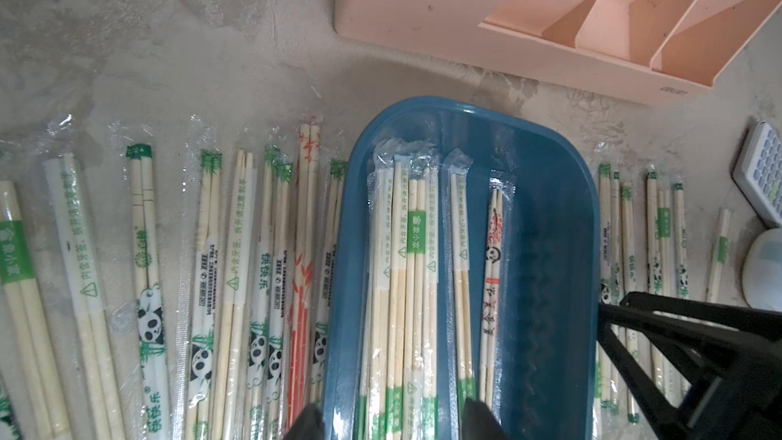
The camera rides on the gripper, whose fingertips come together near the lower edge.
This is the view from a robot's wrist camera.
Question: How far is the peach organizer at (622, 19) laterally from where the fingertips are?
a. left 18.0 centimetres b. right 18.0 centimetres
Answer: b.

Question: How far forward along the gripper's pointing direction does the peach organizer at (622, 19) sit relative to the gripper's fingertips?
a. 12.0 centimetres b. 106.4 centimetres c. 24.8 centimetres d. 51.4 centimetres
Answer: c.

